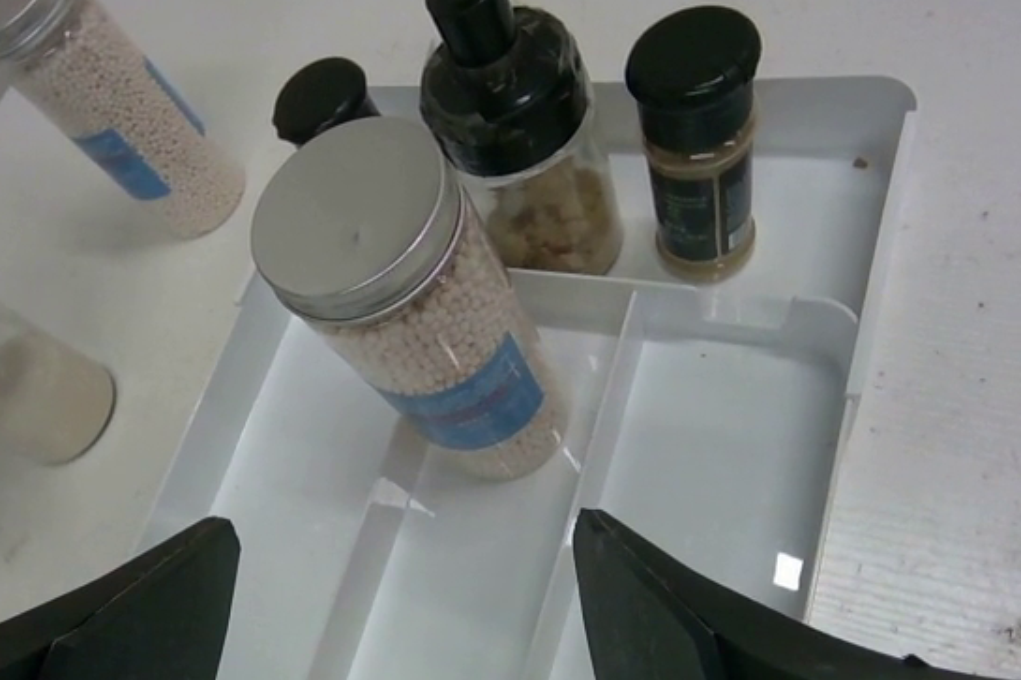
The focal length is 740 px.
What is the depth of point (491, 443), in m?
0.272
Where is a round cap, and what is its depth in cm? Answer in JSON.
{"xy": [356, 218], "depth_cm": 18.9}
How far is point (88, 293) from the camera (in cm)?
46.6
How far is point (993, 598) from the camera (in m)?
0.237
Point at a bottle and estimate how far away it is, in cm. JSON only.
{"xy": [694, 64], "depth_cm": 22.8}
